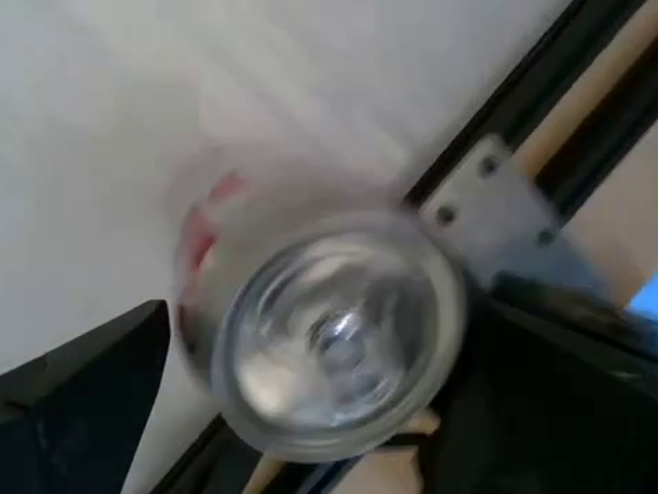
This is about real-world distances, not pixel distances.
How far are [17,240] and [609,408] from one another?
20.0cm

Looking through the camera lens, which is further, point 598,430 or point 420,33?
point 420,33

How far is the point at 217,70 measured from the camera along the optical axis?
182 millimetres

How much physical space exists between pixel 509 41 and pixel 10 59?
22.2cm

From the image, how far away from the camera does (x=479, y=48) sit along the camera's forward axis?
223 mm

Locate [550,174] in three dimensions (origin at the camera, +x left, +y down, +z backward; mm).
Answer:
(-117, -39, -250)

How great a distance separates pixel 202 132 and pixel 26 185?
0.243 ft

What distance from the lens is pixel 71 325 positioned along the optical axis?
0.189 meters

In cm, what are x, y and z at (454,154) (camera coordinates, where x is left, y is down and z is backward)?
(-6.1, -4.6, -22.7)

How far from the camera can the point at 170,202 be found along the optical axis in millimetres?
190

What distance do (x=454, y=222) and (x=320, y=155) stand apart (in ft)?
0.245

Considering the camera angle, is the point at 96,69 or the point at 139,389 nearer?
the point at 139,389

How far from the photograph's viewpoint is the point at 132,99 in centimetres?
17.3

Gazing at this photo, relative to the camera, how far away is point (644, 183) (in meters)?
0.278

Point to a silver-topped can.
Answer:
[320,336]

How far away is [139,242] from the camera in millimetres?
190

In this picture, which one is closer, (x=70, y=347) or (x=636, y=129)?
(x=70, y=347)

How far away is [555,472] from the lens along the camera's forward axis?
88 millimetres
